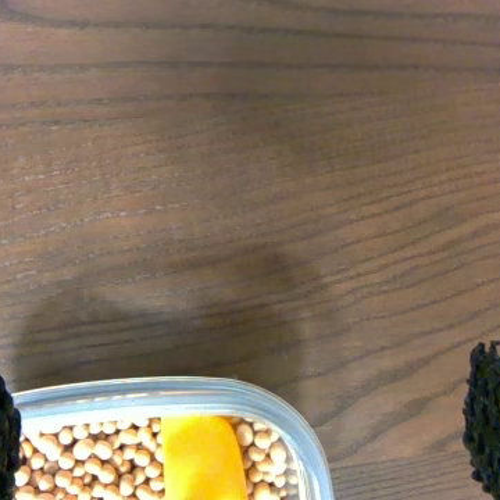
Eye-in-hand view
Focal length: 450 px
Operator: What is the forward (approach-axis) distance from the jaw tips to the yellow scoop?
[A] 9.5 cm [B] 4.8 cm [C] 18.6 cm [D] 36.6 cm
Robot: B
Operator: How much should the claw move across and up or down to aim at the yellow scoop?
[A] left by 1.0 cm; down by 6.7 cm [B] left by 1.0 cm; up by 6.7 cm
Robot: A
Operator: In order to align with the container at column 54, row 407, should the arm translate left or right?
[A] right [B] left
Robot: B
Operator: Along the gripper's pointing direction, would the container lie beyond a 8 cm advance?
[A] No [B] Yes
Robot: A
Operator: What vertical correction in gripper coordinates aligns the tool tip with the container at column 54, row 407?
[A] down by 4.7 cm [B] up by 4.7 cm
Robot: A
